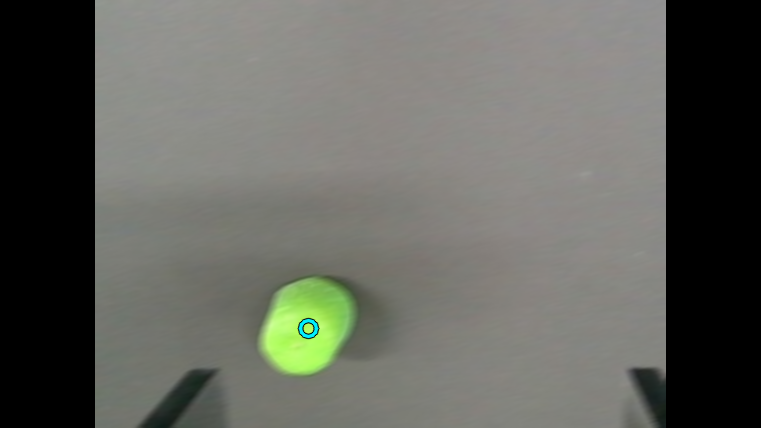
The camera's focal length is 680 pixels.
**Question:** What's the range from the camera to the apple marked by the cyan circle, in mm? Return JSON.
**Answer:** {"result_mm": 547}

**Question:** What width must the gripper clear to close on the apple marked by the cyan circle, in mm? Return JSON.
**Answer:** {"result_mm": 66}

